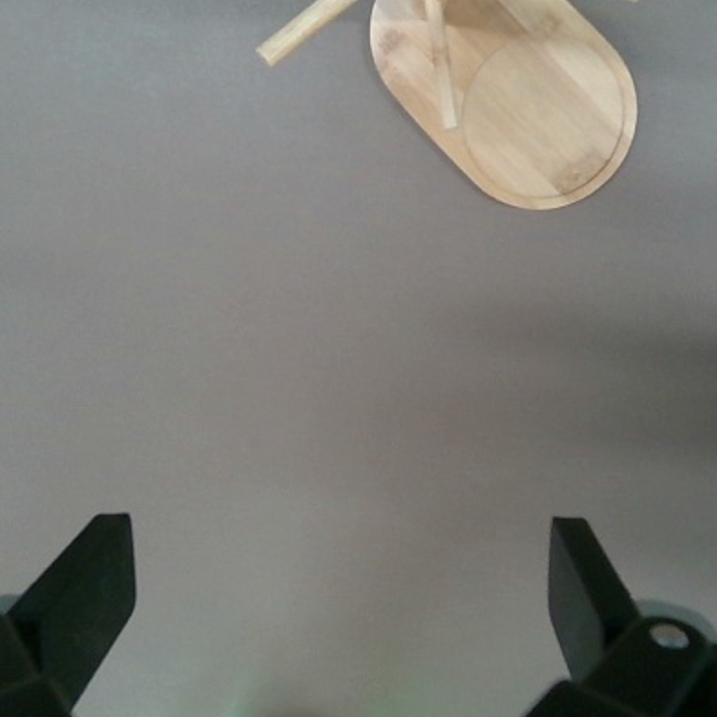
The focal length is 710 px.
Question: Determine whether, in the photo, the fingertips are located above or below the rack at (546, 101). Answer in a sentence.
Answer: The fingertips appear below the rack at (546, 101) in the photo.

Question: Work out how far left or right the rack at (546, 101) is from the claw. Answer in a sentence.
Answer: With respect to the gripper tips, the lateral displacement of the rack at (546, 101) is 5.0 in to the right.

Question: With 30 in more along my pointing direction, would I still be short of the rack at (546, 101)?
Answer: no

